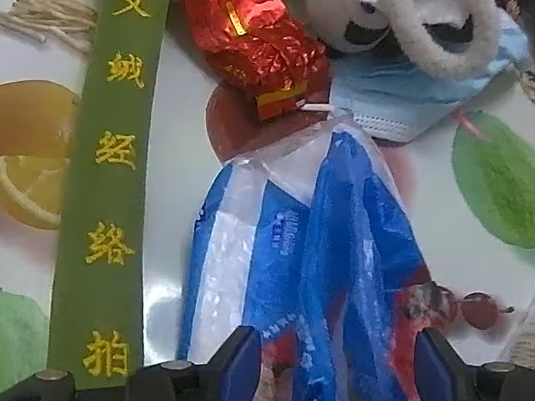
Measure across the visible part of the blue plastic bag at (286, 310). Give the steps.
Physical span ~ 6.9 cm
Endpoints: (185, 316), (411, 304)
Apparent span = sqrt((411 - 185)**2 + (316 - 304)**2) = 226 px
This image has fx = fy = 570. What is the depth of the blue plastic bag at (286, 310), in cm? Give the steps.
Distance from the camera = focal length * physical span / apparent span = 570 * 6.9 / 226 = 17.4 cm
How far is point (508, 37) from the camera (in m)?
0.302
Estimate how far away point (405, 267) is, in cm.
17.7
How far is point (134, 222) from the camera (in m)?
0.183
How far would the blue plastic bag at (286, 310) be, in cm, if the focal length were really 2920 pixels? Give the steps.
Distance from the camera = focal length * physical span / apparent span = 2920 * 6.9 / 226 = 89.2 cm
